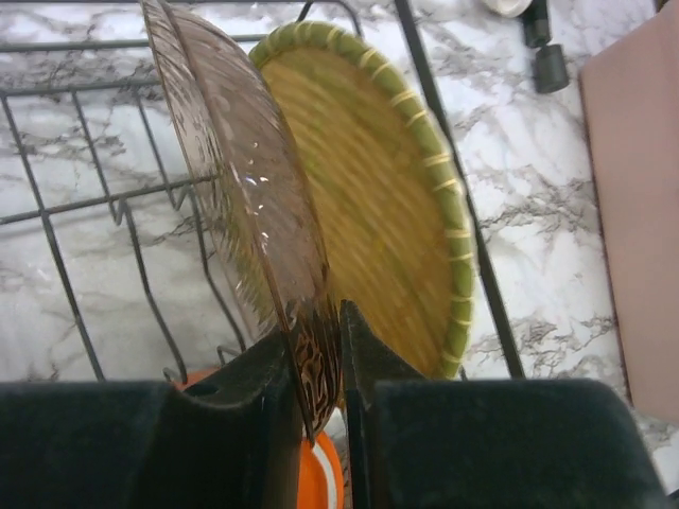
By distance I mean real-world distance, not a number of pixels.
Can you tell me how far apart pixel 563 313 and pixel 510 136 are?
7.33 inches

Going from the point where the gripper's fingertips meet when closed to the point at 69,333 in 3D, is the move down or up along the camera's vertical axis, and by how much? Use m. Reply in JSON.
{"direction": "down", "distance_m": 0.022}

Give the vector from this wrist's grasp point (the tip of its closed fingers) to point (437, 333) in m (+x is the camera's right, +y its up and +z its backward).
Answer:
(0.039, -0.007, 0.007)

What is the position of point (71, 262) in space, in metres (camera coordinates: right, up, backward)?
(-0.150, -0.003, -0.229)

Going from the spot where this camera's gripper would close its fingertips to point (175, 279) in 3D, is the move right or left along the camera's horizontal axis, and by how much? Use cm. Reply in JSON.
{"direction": "left", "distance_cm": 9.6}

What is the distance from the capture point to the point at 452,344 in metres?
0.135

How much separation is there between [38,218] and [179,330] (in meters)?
0.097

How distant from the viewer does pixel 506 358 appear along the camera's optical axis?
1.221 ft

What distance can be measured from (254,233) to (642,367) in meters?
0.480

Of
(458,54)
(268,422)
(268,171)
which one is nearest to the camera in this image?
(268,422)

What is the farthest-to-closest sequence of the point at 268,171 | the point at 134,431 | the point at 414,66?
the point at 414,66 > the point at 268,171 > the point at 134,431

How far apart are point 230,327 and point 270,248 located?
163 mm

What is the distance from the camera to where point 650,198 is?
40.7 centimetres

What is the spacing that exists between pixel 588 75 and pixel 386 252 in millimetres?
441

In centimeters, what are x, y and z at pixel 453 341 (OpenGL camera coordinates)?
(3.6, -2.7, -13.4)

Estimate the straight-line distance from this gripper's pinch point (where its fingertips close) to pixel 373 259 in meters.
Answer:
0.039

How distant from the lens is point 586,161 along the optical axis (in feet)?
1.529

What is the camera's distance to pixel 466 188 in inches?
14.73

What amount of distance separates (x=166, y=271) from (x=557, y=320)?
365 mm

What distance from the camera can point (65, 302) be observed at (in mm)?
226

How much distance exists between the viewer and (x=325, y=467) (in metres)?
0.170

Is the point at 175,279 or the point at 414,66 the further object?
the point at 414,66

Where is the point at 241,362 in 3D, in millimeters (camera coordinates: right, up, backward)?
(-22, -23, -91)

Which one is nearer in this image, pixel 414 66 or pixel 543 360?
pixel 414 66

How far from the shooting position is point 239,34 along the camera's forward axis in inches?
11.39

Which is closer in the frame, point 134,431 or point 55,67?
point 134,431

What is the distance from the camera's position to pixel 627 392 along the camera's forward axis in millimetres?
453
